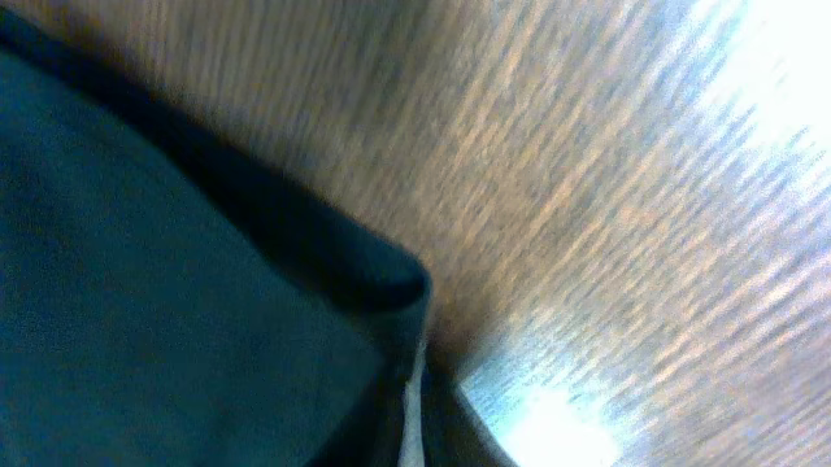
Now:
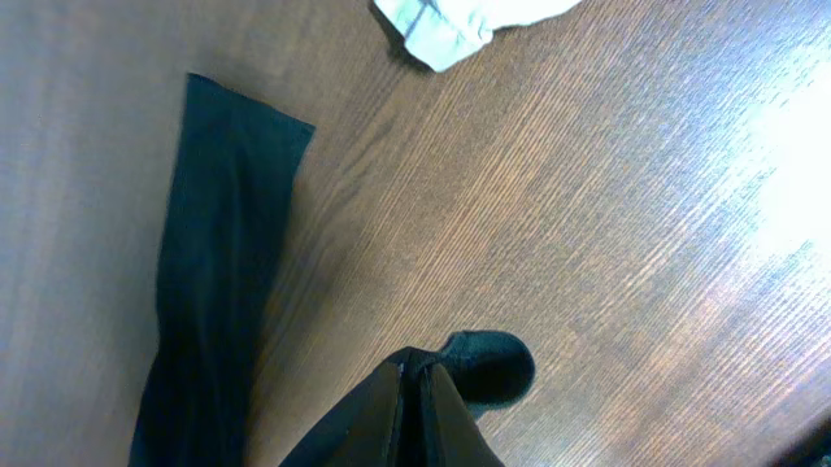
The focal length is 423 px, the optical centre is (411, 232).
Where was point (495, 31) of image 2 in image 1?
out of view
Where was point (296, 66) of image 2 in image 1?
out of view
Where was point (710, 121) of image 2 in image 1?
out of view
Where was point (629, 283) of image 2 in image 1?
[769, 289]
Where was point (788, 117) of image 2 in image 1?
out of view
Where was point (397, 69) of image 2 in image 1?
out of view
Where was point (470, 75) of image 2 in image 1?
out of view
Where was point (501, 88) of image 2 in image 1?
out of view
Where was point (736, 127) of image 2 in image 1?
out of view
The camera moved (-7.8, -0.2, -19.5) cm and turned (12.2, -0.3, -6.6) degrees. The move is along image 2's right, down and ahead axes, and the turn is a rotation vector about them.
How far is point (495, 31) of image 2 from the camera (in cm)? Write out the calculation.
Same point in image 1: out of view, so can't triangulate
Depth by eye ≈ 25.5 cm
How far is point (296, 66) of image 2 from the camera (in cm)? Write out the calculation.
Same point in image 1: out of view, so can't triangulate
Depth by eye ≈ 30.3 cm
